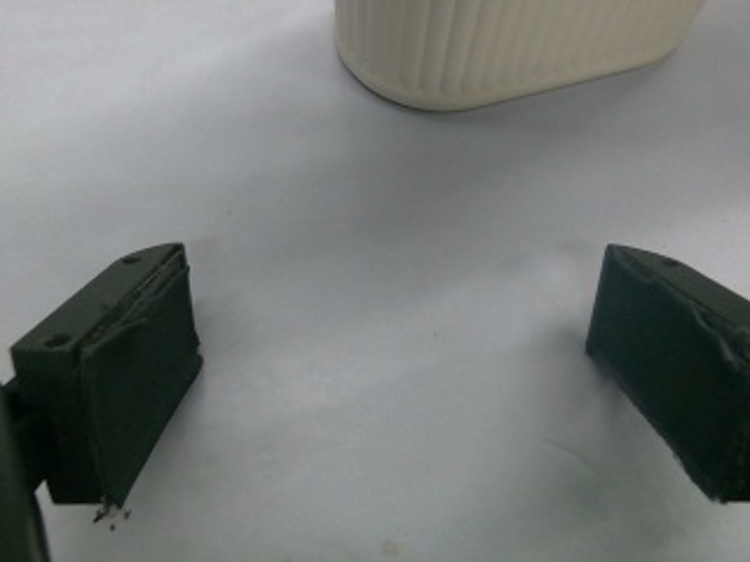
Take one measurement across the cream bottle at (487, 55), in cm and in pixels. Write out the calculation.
Real size ~ 8.7 cm
Endpoints: (338, 55), (666, 55)
Apparent size = 666 - 338 = 328 px
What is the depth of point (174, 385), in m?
0.085
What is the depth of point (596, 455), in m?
0.095
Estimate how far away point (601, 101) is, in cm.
13.2
